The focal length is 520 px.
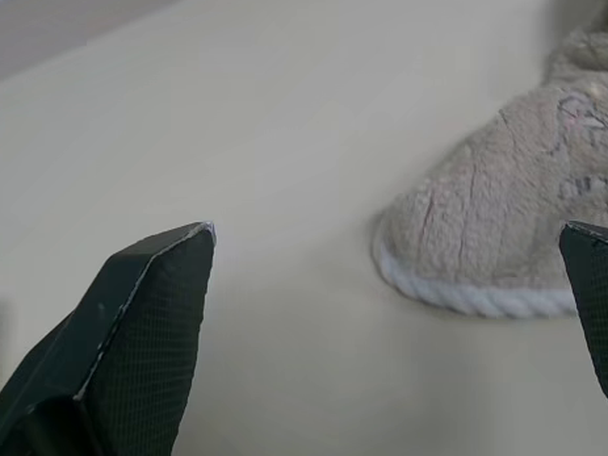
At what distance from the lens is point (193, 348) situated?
9.1 cm

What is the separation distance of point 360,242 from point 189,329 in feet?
0.355

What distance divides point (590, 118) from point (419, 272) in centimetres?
8.2

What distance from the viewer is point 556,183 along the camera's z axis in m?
0.170

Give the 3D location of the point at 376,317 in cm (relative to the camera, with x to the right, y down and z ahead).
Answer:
(2.4, 2.9, 17.0)

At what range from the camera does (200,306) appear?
0.096 metres

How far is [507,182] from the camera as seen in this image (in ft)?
0.586

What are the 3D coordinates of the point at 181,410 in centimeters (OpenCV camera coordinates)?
(-1.9, 2.9, 8.5)

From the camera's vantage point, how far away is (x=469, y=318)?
16.0 cm

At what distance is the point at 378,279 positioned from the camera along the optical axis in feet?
0.585

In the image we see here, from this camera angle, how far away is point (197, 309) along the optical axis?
9.4cm

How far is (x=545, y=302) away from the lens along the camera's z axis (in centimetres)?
15.2

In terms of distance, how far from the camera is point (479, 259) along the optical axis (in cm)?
16.8

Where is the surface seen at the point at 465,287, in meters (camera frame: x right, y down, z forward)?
(0.052, 0.019, 0.165)

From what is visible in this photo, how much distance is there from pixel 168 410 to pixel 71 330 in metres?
0.021
